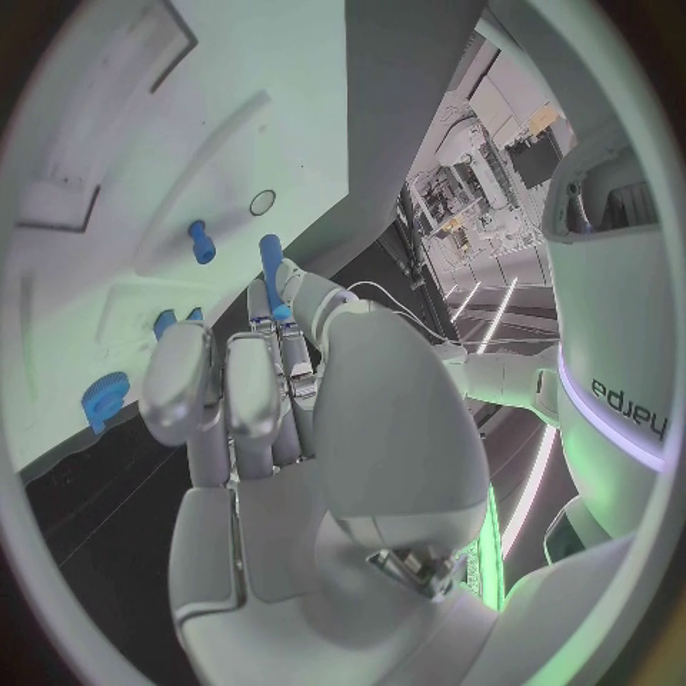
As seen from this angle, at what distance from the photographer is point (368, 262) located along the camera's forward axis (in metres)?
0.64

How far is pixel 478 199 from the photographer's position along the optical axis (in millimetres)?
2132

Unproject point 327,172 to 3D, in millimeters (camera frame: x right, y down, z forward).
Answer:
(-8, -128, 154)

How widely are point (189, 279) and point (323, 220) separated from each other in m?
0.18

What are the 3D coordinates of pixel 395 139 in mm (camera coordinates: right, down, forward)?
(67, -185, 167)

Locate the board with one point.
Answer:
(129,159)

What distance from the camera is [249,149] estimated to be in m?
0.08

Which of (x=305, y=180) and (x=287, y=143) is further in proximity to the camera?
(x=305, y=180)

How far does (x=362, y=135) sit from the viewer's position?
0.14 meters

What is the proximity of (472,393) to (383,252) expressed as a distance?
1.562 ft

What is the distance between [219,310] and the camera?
222mm

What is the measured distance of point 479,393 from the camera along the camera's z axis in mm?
354

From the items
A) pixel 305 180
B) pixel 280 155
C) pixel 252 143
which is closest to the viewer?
pixel 252 143

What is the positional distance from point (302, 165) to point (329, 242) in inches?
8.22

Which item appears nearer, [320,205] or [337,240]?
[320,205]

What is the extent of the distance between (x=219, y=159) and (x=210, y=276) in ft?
0.33

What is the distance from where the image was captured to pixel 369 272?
2.101 ft

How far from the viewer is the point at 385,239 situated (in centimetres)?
65.4

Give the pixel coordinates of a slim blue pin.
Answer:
(273, 280)
